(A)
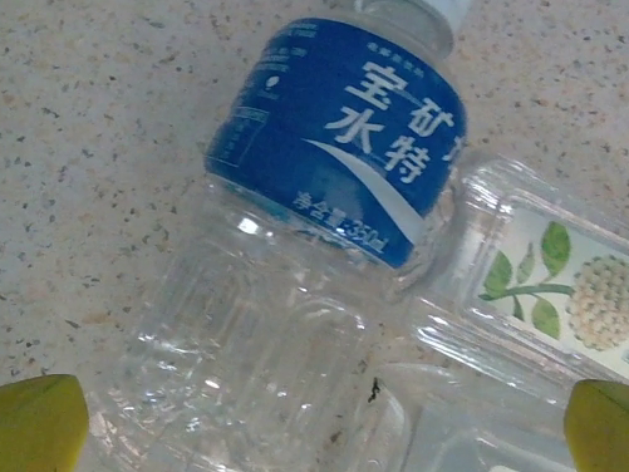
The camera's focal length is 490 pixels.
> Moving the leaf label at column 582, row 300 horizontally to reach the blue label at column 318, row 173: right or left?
Left.
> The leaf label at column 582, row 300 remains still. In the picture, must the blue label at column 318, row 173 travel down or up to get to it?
Down.
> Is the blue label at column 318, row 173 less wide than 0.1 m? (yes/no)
Yes.
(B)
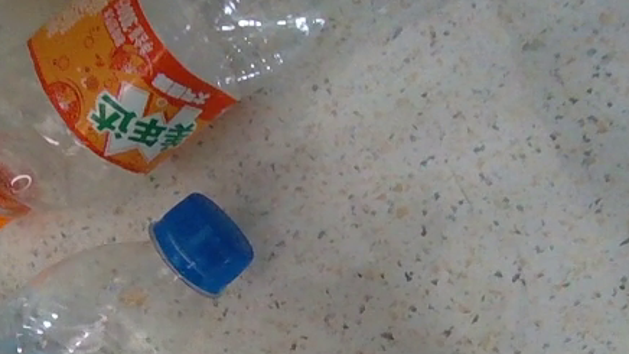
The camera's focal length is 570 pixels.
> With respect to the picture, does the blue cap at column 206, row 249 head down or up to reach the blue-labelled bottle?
Down.
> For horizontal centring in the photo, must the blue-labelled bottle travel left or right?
Right.
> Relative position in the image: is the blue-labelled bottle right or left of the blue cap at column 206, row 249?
Left.
